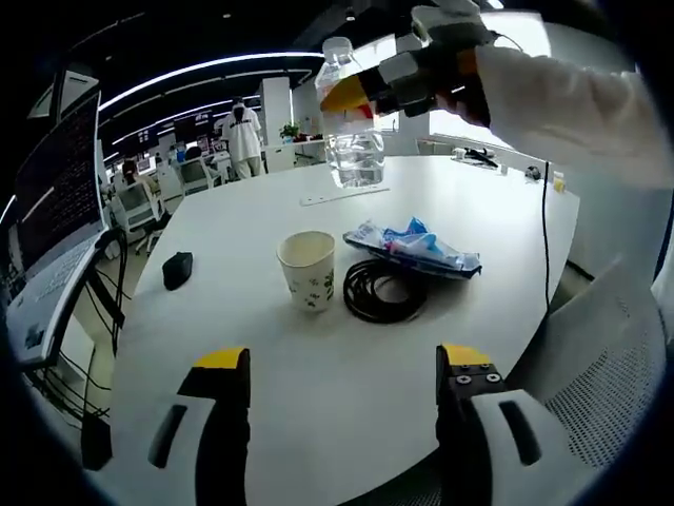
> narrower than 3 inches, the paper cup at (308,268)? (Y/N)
Y
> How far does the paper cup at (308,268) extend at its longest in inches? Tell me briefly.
3.8 inches, roughly.
